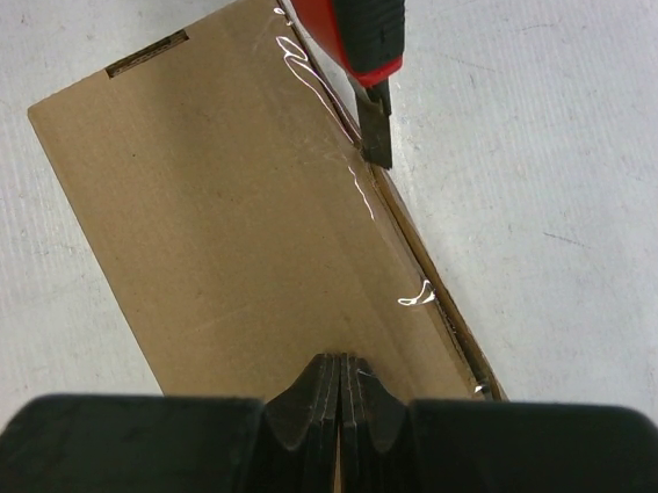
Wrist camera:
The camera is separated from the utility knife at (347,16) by 0.088 m.
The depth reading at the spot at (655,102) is 0.192 m.
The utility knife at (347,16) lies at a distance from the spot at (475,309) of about 0.141 m.
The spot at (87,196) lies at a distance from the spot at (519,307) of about 0.171 m.
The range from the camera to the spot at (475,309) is 0.194 m.
